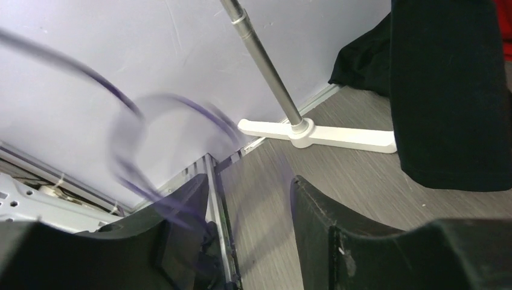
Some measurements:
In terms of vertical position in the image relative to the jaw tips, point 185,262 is further down.
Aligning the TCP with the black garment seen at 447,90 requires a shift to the right.
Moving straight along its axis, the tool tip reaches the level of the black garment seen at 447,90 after 5.7 centimetres.
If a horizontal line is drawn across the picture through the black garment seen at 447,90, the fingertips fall below it.
